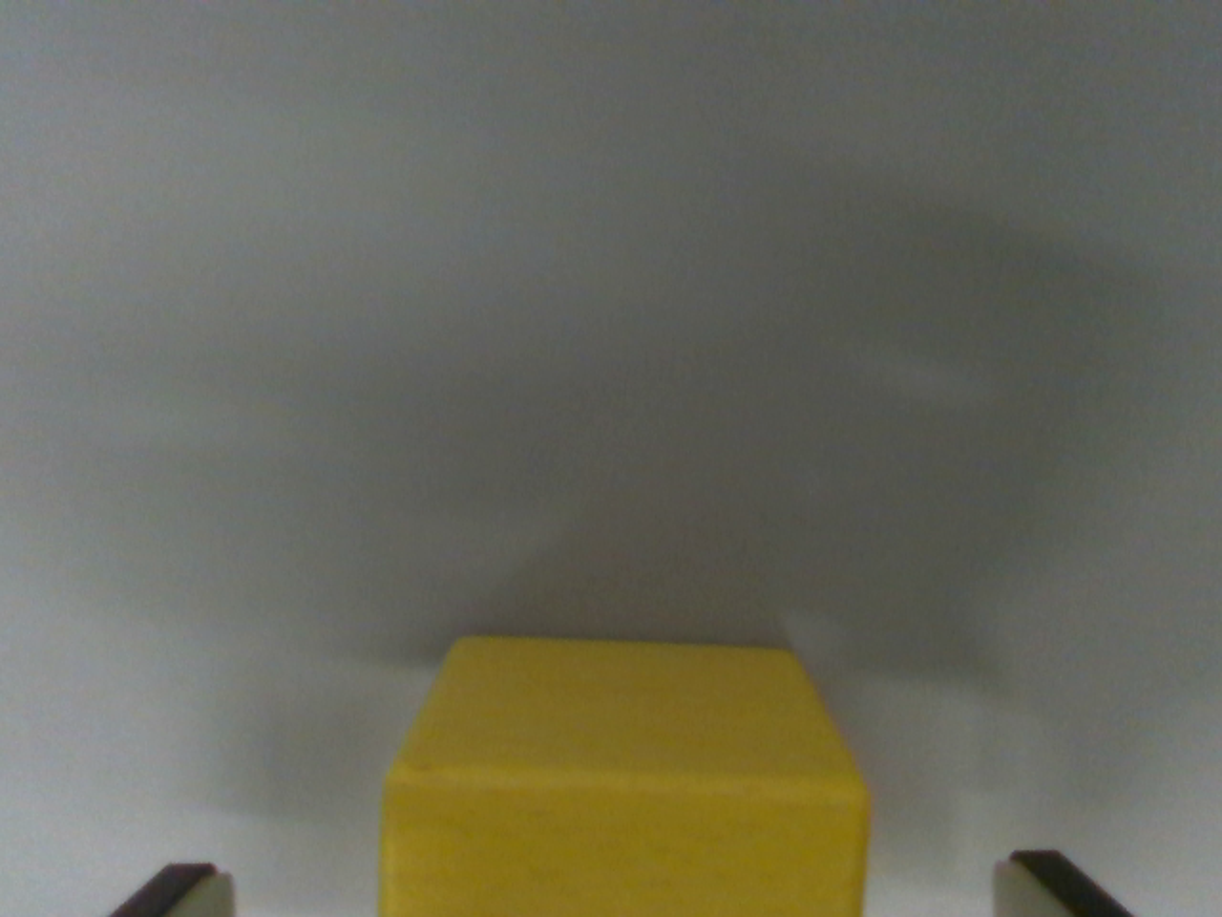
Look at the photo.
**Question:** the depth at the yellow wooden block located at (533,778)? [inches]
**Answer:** 4.1 in

